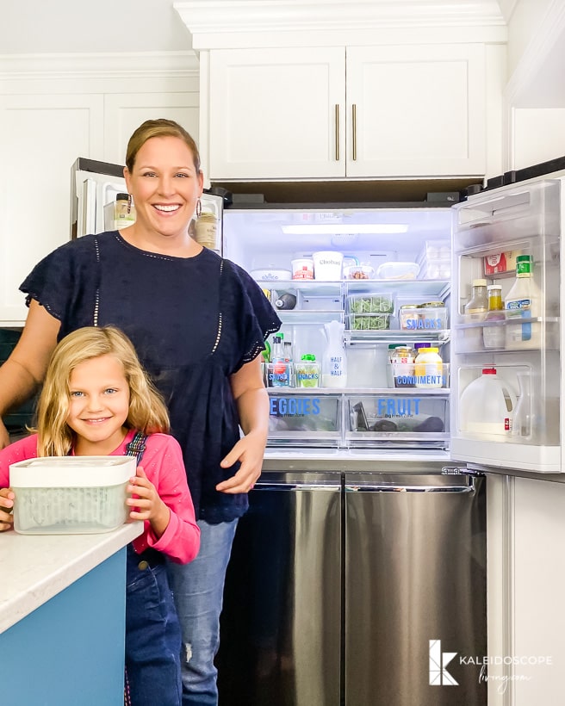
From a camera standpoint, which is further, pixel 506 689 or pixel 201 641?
pixel 506 689

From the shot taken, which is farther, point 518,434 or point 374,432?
point 374,432

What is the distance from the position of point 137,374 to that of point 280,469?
864mm

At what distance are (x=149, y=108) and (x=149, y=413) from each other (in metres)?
1.63

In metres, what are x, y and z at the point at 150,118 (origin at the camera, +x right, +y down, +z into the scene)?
(-0.52, -0.92, 2.38)

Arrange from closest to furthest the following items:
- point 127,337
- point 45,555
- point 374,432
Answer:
point 45,555 → point 127,337 → point 374,432

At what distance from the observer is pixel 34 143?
2359 mm

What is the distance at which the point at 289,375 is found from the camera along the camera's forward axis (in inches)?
86.2

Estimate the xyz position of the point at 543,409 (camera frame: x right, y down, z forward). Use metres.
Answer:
(0.74, 0.16, 1.71)

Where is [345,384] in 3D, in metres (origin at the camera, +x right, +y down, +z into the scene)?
(0.24, 0.12, 2.26)

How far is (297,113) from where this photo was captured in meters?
2.05

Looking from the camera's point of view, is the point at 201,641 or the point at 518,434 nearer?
the point at 201,641

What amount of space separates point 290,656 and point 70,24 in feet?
7.46

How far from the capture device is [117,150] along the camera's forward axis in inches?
93.0

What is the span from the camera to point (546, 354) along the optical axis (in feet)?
5.66

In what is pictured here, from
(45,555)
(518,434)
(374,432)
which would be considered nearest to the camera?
(45,555)

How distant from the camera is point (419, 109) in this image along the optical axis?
2.03 metres

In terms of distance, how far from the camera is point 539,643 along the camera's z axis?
1859mm

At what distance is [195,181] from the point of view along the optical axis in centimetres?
139

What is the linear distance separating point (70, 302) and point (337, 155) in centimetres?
111

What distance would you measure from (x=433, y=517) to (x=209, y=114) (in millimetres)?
1528

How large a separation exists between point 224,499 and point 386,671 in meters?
0.94

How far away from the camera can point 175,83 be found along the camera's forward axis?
93.4 inches
